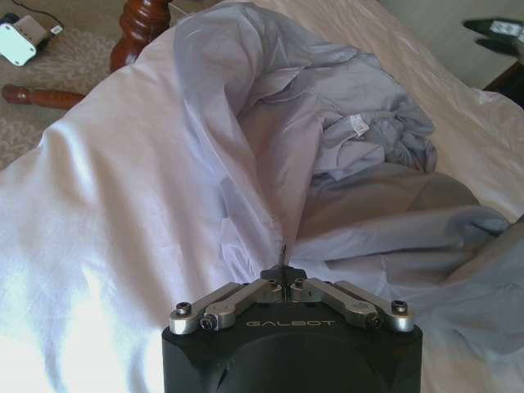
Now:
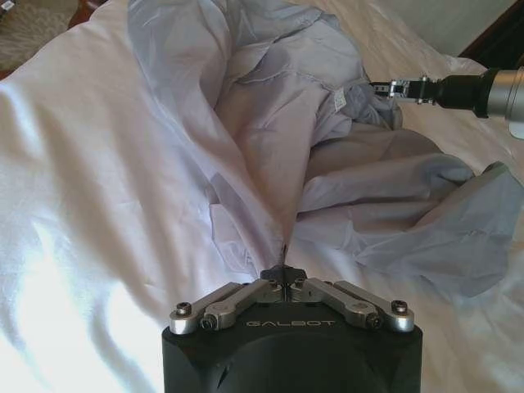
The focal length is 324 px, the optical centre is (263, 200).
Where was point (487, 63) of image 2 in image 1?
[516, 97]
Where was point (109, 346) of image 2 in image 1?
out of view
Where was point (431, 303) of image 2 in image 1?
[462, 358]
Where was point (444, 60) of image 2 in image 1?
[472, 93]
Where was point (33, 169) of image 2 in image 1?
[85, 213]
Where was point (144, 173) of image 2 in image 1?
[185, 216]
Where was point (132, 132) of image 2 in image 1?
[175, 174]
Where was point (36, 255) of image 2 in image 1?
[83, 301]
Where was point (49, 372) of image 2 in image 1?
out of view
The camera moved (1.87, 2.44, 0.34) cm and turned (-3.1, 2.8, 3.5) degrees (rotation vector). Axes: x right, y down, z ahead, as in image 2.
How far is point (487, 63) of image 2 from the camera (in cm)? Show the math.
Same point in image 1: (516, 97)
Lens distortion: small
Corrected for the turn = (516, 97) rotated by (3.1, -2.8, -3.5) degrees = (489, 67)
Shift in y = 67 - 63 = 4 px, too small to triangulate
Estimated depth: about 301.4 cm
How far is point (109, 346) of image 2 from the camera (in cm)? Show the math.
Same point in image 1: out of view, so can't triangulate
Estimated depth: about 19.1 cm
